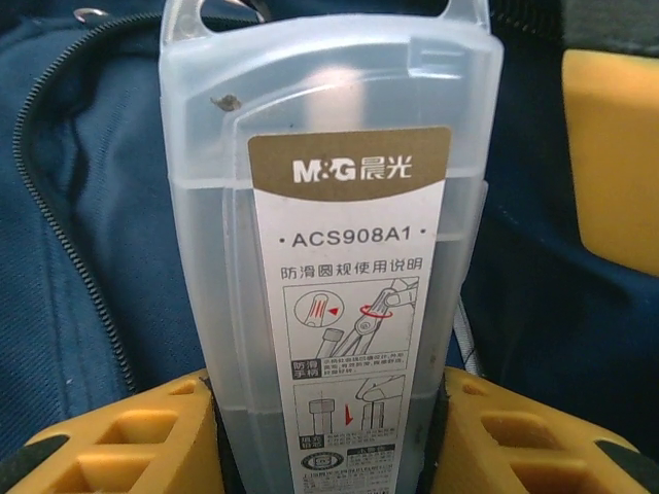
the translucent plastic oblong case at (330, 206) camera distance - 2.4 in.
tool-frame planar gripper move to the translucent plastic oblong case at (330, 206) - 0.0 in to the left, then 2.0 in up.
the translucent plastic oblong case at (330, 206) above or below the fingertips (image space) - Above.
